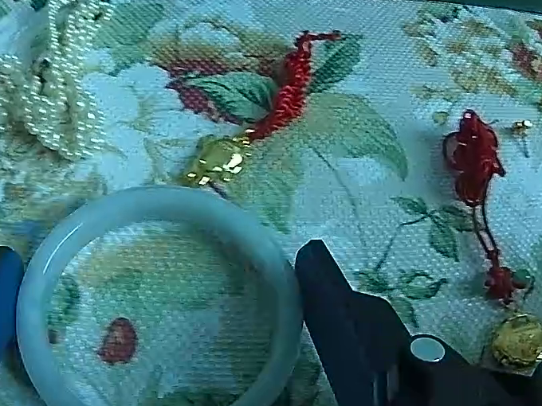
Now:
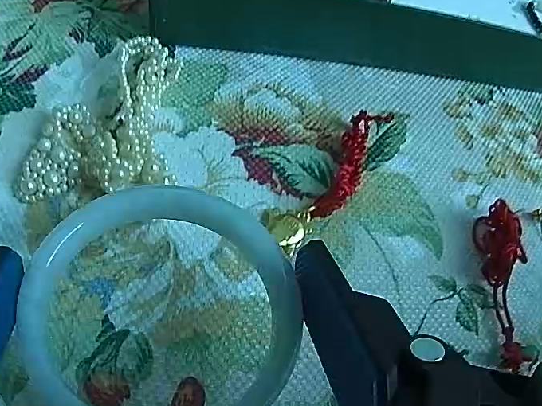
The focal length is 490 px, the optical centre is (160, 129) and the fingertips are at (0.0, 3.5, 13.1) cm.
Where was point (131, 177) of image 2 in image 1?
[55, 114]
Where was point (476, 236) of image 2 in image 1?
[446, 154]
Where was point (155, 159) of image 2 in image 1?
[80, 96]
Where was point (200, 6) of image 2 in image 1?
out of view
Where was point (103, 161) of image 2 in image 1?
[25, 102]
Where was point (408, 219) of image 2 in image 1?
[365, 139]
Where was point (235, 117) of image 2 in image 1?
[170, 51]
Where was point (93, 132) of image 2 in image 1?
[23, 79]
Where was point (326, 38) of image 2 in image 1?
out of view
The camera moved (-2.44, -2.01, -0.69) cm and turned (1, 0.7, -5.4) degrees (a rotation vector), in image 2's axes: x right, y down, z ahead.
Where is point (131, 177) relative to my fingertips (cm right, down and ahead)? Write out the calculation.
In image 1: (55, 114)
Lens distortion: small
Without the rotation = (55, 114) rotated by (-1, -0.7, 5.4) degrees = (50, 112)
Shift in x = 50 - 131 = -81 px
Pixels from centre = 50 - 160 = -110 px
Depth = (focal length * move right - pixels from centre * move ahead) / shift = (490 * (-2.44) - (-110) * (-0.69)) / (-81) = (-1195.6 - 75.9) / (-81) = -1271.5 / (-81) = 15.7 cm
Right of the camera = (x - centre x) * depth / focal length = (131 - 160) * 15.7 / 490 = -0.9 cm
Down from the camera = (y - centre y) * depth / focal length = (177 - 129) * 15.7 / 490 = 1.5 cm
From the fingertips = (right, down, depth) - fingertips = (-0.9, 1.5, 15.7) - (0.0, 3.5, 13.1) = (-0.9, -2.0, 2.6) cm
If I closed now, would that point be between the fingertips? no
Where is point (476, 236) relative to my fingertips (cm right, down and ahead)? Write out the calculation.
In image 1: (446, 154)
Lens distortion: too large to triangulate
Depth: about 15.1 cm
Right of the camera: about 11.7 cm
Down from the camera: about 4.0 cm
From the fingertips = (right, down, depth) - fingertips = (11.7, 4.0, 15.1) - (0.0, 3.5, 13.1) = (11.7, 0.5, 2.0) cm
If I closed now, would that point be between the fingertips? no
